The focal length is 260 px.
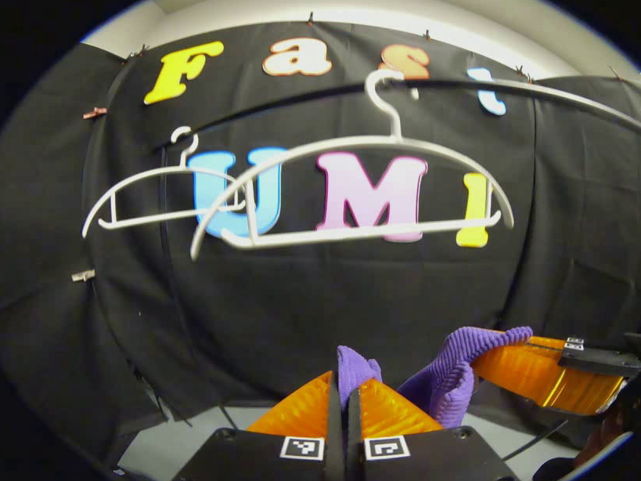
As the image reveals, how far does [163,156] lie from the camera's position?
462 mm

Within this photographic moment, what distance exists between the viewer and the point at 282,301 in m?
0.777

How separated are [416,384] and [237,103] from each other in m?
0.907

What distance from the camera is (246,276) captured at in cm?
75.6

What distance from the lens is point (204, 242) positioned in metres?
0.728

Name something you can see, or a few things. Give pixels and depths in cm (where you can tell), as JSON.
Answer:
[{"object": "black rail", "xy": [545, 91]}, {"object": "purple garment", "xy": [448, 366], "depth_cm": 15.6}, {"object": "bare white hanger", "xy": [358, 197]}]

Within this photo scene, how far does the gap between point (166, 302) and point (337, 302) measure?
642 mm

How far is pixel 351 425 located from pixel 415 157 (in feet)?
2.537

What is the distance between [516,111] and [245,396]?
187.3 cm

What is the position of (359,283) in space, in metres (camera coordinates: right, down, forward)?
(0.121, 0.150, 0.759)

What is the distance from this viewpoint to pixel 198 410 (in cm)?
91.2

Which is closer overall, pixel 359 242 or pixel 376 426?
pixel 376 426

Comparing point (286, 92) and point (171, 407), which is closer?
point (286, 92)

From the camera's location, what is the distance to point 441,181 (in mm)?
703

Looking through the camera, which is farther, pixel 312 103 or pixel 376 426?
pixel 312 103

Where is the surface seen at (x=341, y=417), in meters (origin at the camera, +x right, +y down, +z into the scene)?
(0.007, 0.084, 0.080)

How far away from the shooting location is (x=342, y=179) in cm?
71.4

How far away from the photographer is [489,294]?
0.813 m
